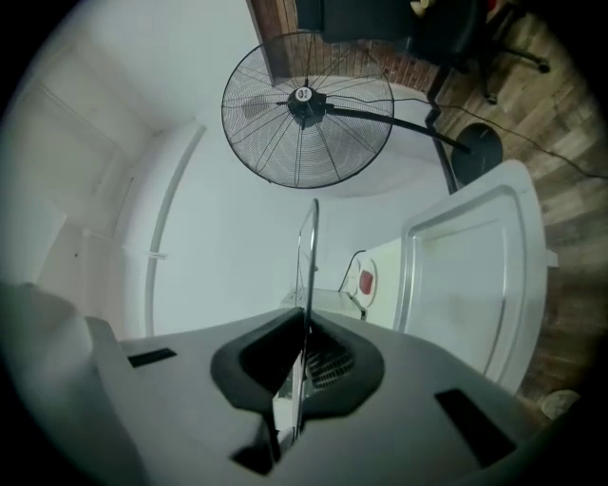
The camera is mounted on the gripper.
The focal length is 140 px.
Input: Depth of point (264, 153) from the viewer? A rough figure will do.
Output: The camera is 58 centimetres from point (264, 153).
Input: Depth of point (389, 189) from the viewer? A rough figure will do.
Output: The camera is 71 centimetres from point (389, 189).
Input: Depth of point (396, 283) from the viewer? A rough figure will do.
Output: The camera is 26 centimetres from point (396, 283).
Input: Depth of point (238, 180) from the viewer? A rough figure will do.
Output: The camera is 82 centimetres from point (238, 180).
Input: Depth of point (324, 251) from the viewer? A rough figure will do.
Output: The camera is 68 centimetres from point (324, 251).
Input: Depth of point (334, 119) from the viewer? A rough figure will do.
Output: The camera is 53 centimetres from point (334, 119).
